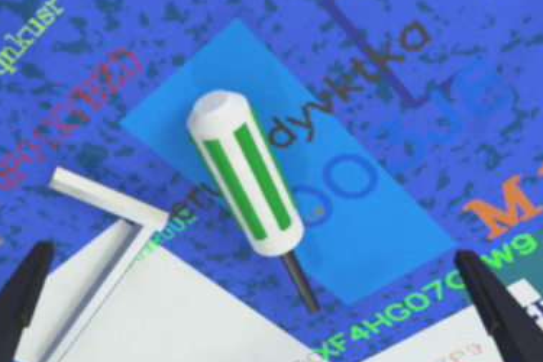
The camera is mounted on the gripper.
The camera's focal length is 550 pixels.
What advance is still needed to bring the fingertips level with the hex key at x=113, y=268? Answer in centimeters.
0.9cm.
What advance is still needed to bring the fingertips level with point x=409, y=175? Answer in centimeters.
1.7cm.
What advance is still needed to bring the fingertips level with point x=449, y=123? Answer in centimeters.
1.7cm.
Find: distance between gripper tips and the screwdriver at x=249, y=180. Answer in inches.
0.9in.
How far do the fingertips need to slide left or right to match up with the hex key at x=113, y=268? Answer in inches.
Left by 1.5in.
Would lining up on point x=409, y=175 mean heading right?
Yep.
